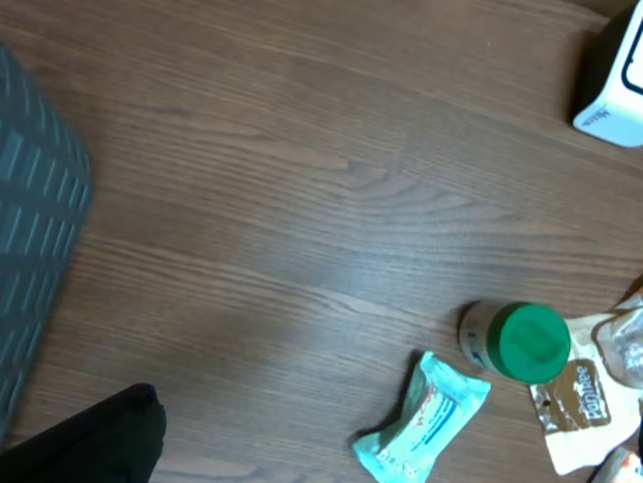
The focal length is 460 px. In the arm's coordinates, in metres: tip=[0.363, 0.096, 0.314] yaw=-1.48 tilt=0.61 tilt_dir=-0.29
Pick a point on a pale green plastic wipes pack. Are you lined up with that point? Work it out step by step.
Pale green plastic wipes pack: pixel (397, 451)
Spot straight below the gripper: (293, 323)
Offset right in the image ≈ 0.088 m
Offset up in the image ≈ -0.107 m
Image right, in the arm's axes = (cos(yaw), sin(yaw)) = (cos(-1.48), sin(-1.48)) = (0.091, -0.996)
Image up, in the arm's axes = (-sin(yaw), cos(yaw)) = (0.996, 0.091)
Move = offset right · image right + offset up · image up = 0.088 · (0.091, -0.996) + (-0.107) · (0.996, 0.091) = (-0.099, -0.097) m
New position = tip + move = (0.363, 0.096) + (-0.099, -0.097) = (0.264, -0.001) m
Length of the move = √((-0.099)² + (-0.097)²) = 0.139 m
Lined up (within 0.02 m)? 0.139 ≥ 0.02, so no
